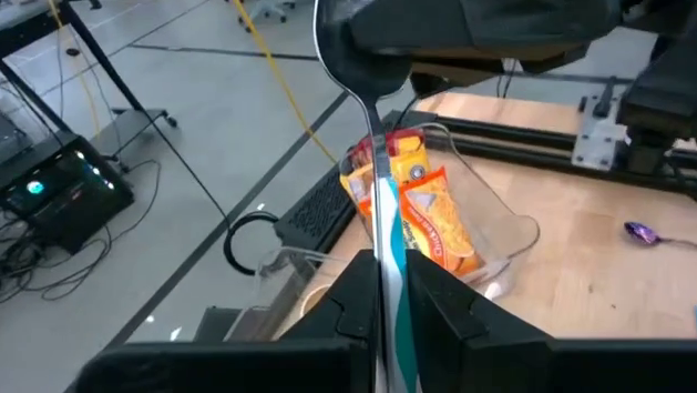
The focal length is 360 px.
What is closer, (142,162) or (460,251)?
(460,251)

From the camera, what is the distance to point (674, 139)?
0.449 metres

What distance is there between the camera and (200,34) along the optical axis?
3887 mm

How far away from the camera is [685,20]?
19.1cm

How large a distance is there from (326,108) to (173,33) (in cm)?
285.4

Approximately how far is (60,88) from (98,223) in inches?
75.99

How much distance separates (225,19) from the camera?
13.338ft

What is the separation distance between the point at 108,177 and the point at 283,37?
81.90 inches

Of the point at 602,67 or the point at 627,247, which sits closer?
the point at 627,247

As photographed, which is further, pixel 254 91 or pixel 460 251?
pixel 254 91

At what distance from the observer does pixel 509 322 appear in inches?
2.45

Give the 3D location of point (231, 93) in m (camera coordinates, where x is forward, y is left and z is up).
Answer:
(2.832, 0.923, 0.806)

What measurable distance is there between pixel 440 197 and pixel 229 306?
128.1 centimetres

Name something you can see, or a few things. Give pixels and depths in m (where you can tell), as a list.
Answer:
- orange snack bag (422, 212): 0.454 m
- spoon (372, 128)
- clear plastic tub (508, 231)

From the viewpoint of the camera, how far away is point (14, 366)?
1.523 m

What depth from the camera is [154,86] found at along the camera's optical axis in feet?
10.783

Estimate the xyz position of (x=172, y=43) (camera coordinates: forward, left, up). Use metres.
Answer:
(3.879, 1.902, 1.644)

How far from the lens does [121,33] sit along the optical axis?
4163 millimetres
